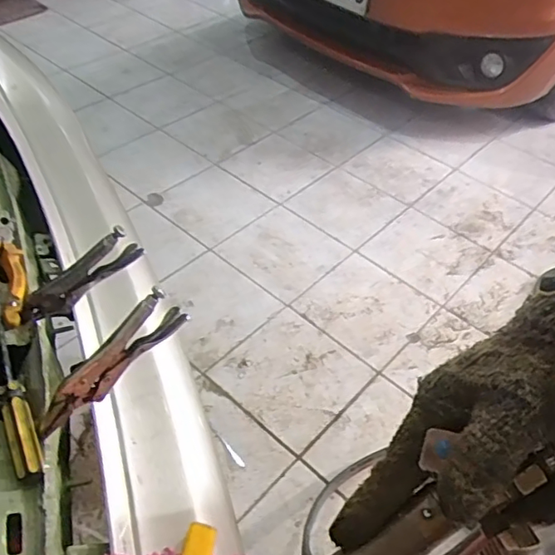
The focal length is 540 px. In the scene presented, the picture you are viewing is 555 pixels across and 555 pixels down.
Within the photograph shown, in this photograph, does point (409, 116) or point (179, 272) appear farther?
point (409, 116)

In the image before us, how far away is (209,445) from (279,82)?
256.9 centimetres

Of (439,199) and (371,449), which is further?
(439,199)

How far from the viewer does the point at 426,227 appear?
1.832 metres

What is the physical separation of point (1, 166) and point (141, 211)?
3.742 ft

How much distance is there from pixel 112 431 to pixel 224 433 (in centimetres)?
82.8

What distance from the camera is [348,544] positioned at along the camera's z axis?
0.911ft

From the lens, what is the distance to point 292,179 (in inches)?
81.20

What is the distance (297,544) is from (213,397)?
1.272 ft

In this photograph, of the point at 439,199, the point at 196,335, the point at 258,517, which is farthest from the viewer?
the point at 439,199

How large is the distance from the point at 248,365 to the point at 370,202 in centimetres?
85.1

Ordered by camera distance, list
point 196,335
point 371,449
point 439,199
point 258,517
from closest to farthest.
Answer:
point 258,517
point 371,449
point 196,335
point 439,199

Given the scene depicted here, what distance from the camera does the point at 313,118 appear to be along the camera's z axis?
243.6 cm

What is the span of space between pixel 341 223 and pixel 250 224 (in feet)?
1.003

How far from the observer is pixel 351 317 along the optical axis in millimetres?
1504

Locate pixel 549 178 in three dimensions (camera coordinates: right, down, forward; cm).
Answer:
(105.7, -38.6, 211.3)

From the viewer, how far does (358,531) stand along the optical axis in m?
0.276

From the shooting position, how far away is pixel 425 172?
6.812 ft

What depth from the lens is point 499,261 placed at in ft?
5.648

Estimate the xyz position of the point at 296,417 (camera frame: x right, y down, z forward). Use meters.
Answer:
(0.044, 0.329, 1.278)

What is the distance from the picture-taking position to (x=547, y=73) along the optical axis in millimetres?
2049

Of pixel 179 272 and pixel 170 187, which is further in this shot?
pixel 170 187

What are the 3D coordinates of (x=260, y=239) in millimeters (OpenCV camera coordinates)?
(-56, -123, 1776)
